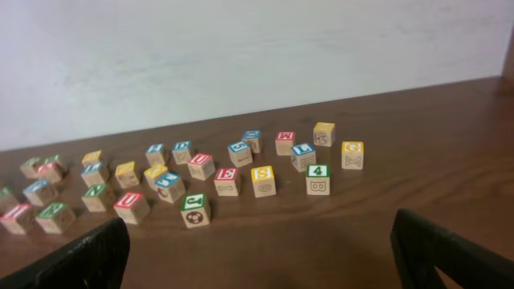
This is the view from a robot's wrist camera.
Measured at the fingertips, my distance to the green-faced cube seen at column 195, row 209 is 246 millimeters.
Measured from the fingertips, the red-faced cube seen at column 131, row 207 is 303 millimeters away.
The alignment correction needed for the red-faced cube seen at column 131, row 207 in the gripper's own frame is 165 millimeters left and 150 millimeters down.
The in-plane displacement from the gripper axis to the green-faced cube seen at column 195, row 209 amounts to 74 millimeters left and 140 millimeters down.
